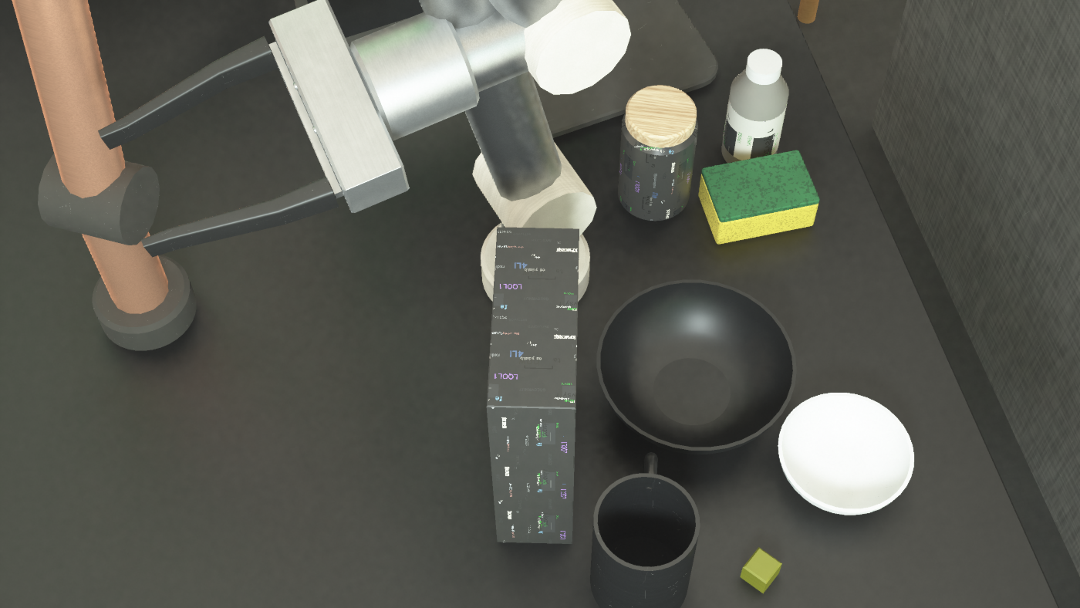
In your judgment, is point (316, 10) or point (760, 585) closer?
point (316, 10)

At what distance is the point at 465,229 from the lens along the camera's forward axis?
1.303 metres

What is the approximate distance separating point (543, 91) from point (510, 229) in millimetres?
378

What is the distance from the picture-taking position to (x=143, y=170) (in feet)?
3.625

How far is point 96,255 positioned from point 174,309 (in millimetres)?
92

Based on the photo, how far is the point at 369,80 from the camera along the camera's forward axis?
925mm

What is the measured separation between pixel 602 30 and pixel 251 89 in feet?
1.812

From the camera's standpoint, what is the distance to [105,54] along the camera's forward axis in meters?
1.423

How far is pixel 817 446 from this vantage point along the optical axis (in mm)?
1175

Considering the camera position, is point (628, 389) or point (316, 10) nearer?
point (316, 10)

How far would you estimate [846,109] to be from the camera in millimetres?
2175

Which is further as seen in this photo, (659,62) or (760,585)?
(659,62)

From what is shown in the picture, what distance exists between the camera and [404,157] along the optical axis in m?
1.349

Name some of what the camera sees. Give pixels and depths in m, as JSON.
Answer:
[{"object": "sponge", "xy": [757, 197], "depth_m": 1.271}, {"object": "jar", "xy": [657, 153], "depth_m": 1.221}]

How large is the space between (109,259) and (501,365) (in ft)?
1.211

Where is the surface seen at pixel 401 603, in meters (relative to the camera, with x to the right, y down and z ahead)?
(-0.106, 0.229, 1.108)

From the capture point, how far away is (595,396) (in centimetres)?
120.7

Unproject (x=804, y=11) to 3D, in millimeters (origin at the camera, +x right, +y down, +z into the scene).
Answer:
(412, -454, 2254)
